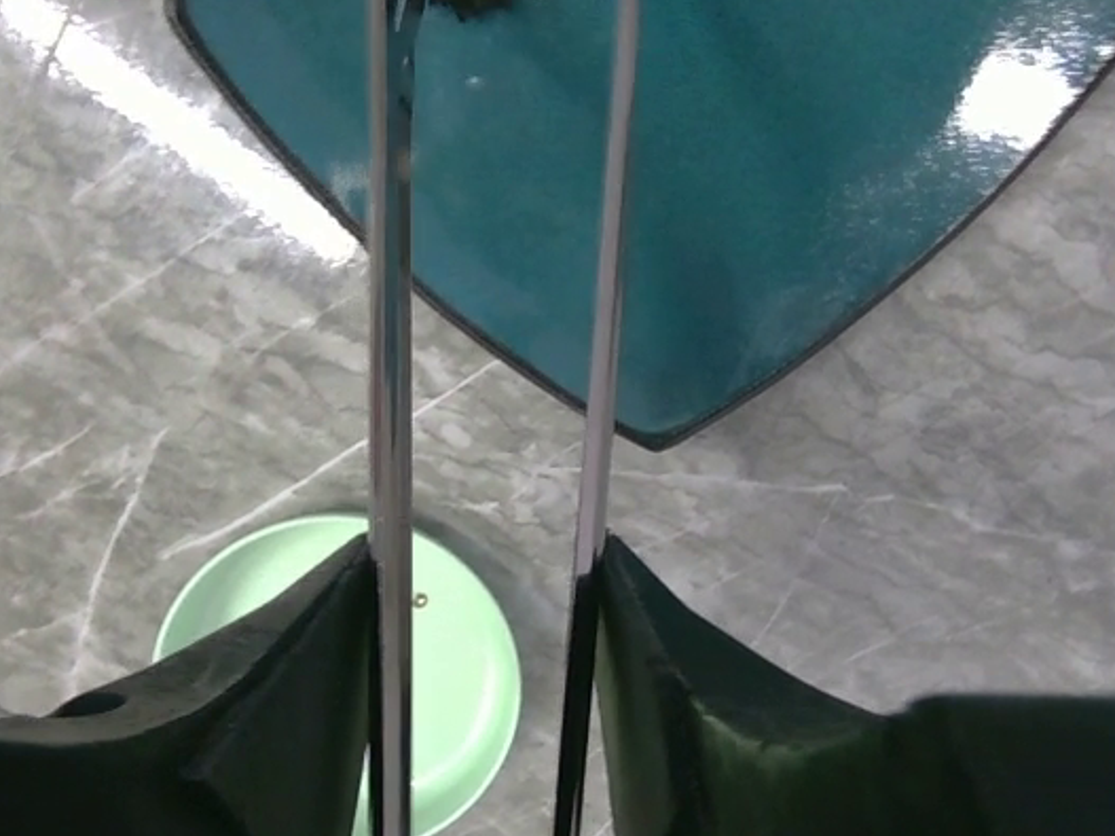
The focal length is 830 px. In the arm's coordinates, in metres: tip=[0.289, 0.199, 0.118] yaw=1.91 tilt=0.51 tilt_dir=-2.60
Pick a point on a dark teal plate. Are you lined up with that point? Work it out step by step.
Dark teal plate: at (841, 100)
Going straight down, the gripper lands at: (541, 383)
Offset right in the image ≈ 0.073 m
Offset up in the image ≈ 0.077 m
Image right, in the arm's axes = (cos(yaw), sin(yaw)) = (cos(1.91), sin(1.91)) = (-0.333, 0.943)
Image up, in the arm's axes = (-sin(yaw), cos(yaw)) = (-0.943, -0.333)
Move = offset right × image right + offset up × image up = 0.073 × (-0.333, 0.943) + 0.077 × (-0.943, -0.333) = (-0.097, 0.043) m
Target = tip + move = (0.289, 0.199) + (-0.097, 0.043) = (0.192, 0.242) m
Length of the move = √((-0.097)² + 0.043²) = 0.106 m
Lined up (within 0.02 m)? 0.106 ≥ 0.02, so no
